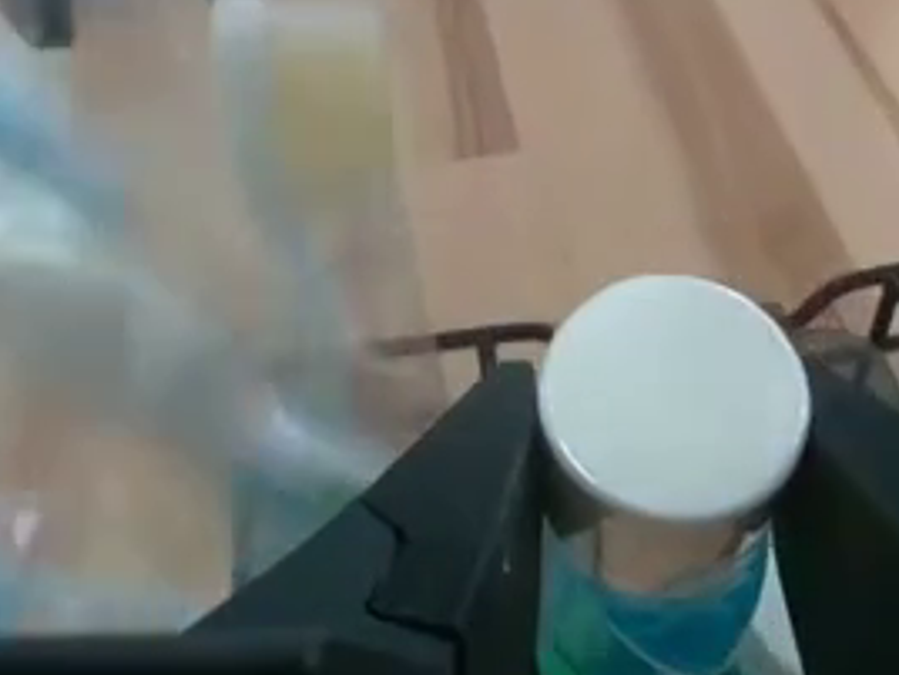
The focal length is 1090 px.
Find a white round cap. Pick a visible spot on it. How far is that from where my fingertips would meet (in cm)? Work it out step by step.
Where the fingertips would meet: at (661, 381), depth ≈ 11.0 cm
White round cap: at (669, 377), depth ≈ 9.1 cm
Ahead = object depth − fingertip depth = 9.1 − 11.0 = -1.9 cm
Right of the fingertips ≈ -0.1 cm
Down from the fingertips ≈ -0.4 cm
Distance = √(ahead² + right² + down²) = √((-1.9)² + (-0.1)² + (-0.4)²) = 1.9 cm
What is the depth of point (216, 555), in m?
0.272
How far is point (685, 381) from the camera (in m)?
0.091
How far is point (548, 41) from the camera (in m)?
0.420
